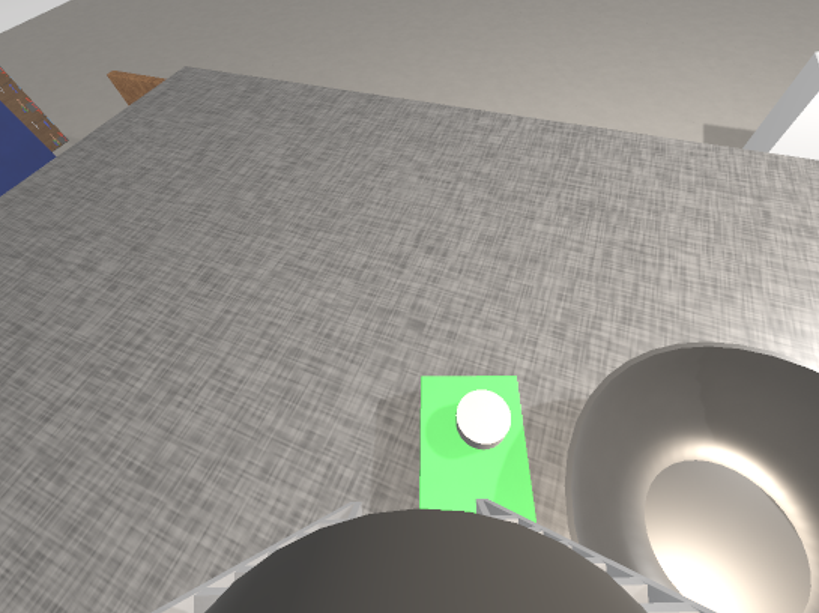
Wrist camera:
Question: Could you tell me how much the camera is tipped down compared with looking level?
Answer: 57 degrees

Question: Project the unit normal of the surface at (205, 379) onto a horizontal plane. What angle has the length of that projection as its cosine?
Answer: 90 degrees

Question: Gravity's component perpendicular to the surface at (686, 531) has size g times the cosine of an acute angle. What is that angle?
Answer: 0 degrees

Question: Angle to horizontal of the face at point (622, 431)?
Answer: 40 degrees

